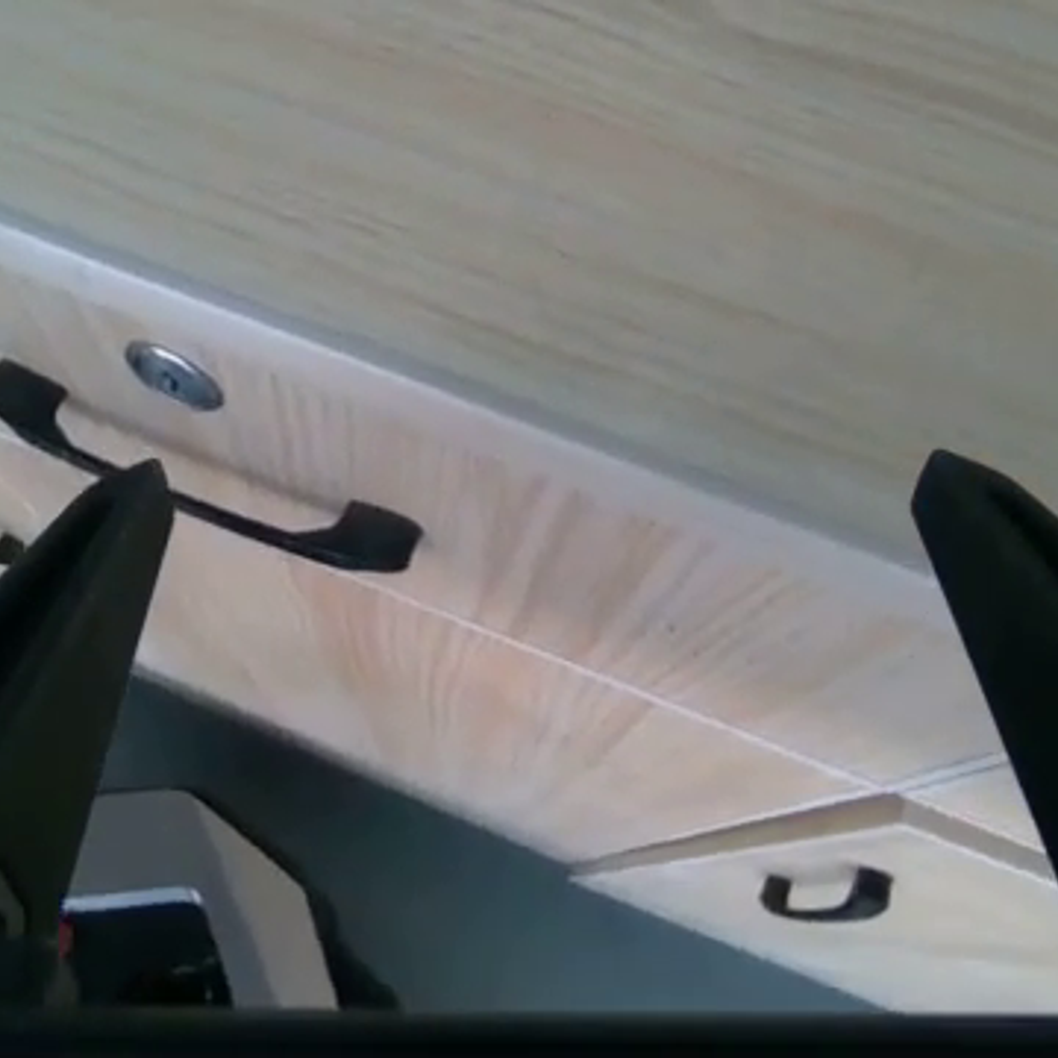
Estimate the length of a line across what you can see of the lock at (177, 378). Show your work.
Real span ≈ 2.4 cm
Edge pixels: (124, 351), (221, 400)
Span in the image = √((221 - 124)² + (400 - 351)²) = 109 px
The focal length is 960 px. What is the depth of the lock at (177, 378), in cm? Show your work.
Depth = focal length · real span / span in the image = 960 · 2.4 / 109 = 21.1 cm
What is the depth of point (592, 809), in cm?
58.5
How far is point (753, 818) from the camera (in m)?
0.429
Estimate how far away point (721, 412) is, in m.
0.189
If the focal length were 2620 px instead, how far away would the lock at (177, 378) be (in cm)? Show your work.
Depth = focal length · real span / span in the image = 2620 · 2.4 / 109 = 57.7 cm
